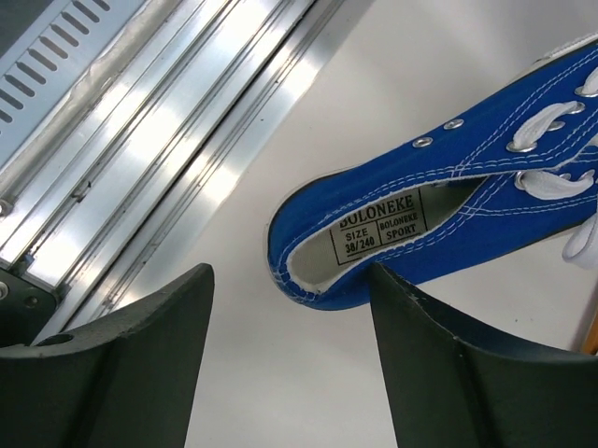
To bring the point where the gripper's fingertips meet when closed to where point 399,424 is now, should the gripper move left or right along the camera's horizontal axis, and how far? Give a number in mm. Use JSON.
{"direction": "right", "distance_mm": 34}

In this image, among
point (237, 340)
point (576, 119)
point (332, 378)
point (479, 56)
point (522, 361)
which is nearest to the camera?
point (522, 361)

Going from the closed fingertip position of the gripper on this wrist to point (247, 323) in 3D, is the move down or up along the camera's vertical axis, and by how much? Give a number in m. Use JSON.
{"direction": "down", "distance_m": 0.059}

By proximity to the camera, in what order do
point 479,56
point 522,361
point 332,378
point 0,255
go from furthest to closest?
point 479,56, point 332,378, point 0,255, point 522,361

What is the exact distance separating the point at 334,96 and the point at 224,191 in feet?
0.41

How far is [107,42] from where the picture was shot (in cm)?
25.1

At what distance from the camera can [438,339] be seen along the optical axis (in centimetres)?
8.1

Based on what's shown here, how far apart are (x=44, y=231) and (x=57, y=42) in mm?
127

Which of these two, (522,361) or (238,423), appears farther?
(238,423)

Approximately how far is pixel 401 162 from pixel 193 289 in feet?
0.30

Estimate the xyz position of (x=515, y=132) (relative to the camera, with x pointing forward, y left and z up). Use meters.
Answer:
(0.141, -0.084, 0.037)

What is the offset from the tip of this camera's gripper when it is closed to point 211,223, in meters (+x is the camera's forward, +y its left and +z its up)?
(0.137, 0.064, 0.023)

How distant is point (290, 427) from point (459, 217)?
9.96 inches

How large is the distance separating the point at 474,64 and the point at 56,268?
0.41 meters

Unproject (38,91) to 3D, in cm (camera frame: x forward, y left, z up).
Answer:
(23.9, 17.2, 9.0)

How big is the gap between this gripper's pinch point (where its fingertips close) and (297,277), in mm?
5

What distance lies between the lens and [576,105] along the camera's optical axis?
0.458 ft

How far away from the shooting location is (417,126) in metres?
0.34

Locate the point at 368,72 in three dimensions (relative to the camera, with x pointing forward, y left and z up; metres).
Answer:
(0.323, -0.062, 0.137)

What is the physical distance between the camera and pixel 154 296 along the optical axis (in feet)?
0.35

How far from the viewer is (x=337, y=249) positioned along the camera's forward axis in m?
0.16

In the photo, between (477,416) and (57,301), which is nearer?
(477,416)

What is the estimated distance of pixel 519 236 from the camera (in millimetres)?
164

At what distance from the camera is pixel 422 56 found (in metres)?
0.34

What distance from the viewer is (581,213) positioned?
0.536 feet

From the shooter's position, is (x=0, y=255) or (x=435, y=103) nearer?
(x=0, y=255)

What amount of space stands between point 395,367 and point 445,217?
77 millimetres
